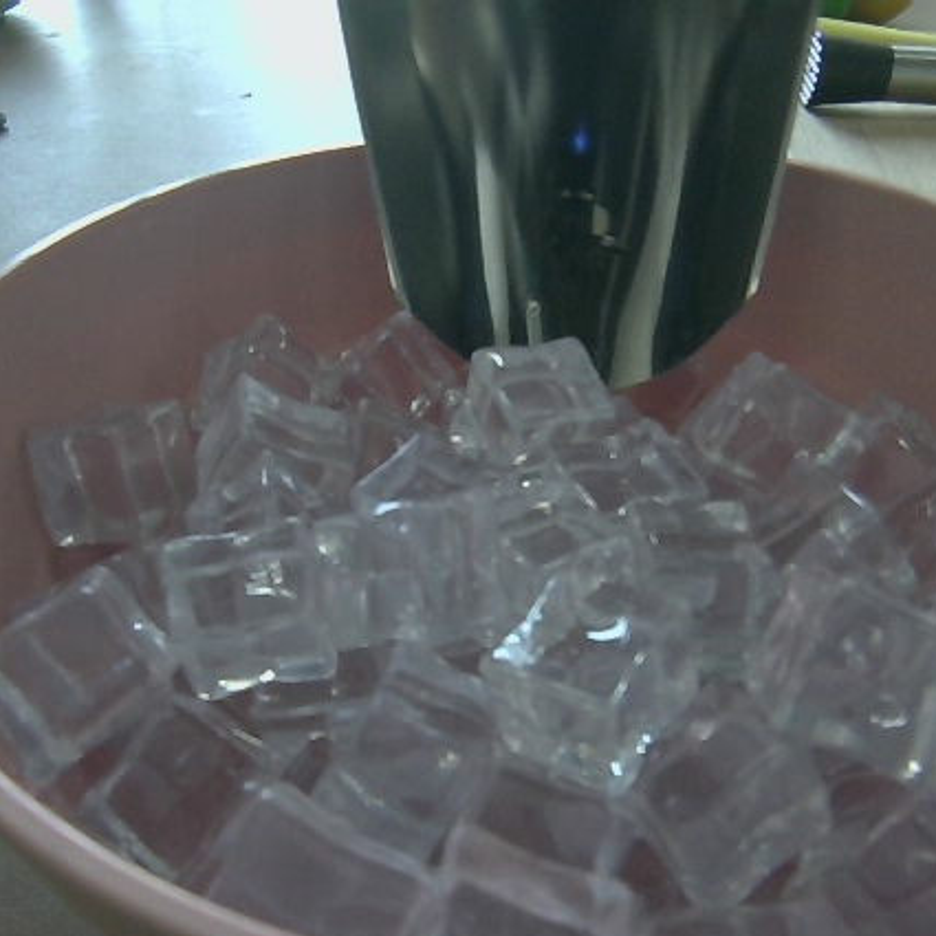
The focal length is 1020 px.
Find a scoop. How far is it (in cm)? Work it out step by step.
Position in the image: (575, 177)
Endpoints: (377, 193), (776, 193)
Size in pixels = 776 − 377 = 399 px
True size ≈ 7.7 cm
Depth = focal length × true size / size in pixels = 1020 × 7.7 / 399 = 19.7 cm
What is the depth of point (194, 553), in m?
0.157
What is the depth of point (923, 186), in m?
0.416
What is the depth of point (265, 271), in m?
0.222
